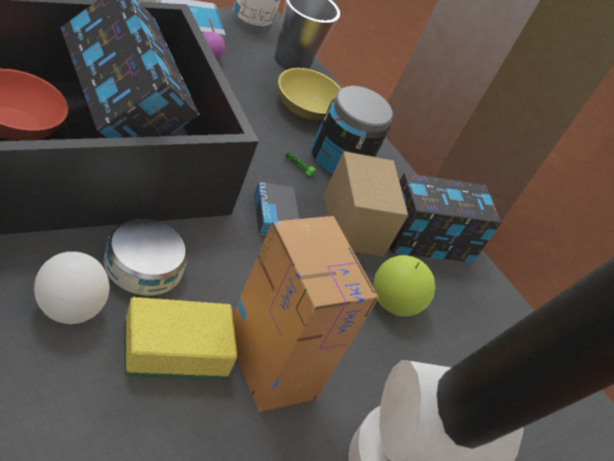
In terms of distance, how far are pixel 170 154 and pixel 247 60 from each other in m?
0.399

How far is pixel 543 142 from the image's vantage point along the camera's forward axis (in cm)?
231.4

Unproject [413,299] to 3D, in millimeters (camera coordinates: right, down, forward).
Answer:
(119, 77, 883)

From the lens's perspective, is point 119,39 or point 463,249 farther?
point 463,249

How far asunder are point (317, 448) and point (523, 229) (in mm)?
2041

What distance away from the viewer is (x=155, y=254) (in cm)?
82.3

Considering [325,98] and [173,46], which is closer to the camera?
[173,46]

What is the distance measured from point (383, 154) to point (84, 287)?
537 mm

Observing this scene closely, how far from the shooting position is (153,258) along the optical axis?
81.9 centimetres

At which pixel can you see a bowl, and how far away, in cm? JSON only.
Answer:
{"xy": [307, 92], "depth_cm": 116.7}

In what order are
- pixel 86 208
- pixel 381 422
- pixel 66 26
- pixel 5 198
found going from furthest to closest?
pixel 66 26
pixel 86 208
pixel 5 198
pixel 381 422

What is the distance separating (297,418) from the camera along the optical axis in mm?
785

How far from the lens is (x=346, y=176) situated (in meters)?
0.956

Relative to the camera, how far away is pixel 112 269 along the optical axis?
2.663 ft

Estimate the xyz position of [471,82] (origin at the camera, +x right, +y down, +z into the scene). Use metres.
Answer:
(0.403, -0.363, 1.926)

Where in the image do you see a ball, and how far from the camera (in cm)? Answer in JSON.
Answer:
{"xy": [71, 287], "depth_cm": 72.9}

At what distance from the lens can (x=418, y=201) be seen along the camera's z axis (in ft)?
3.137

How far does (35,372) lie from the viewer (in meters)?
0.728

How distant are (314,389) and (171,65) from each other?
15.45 inches
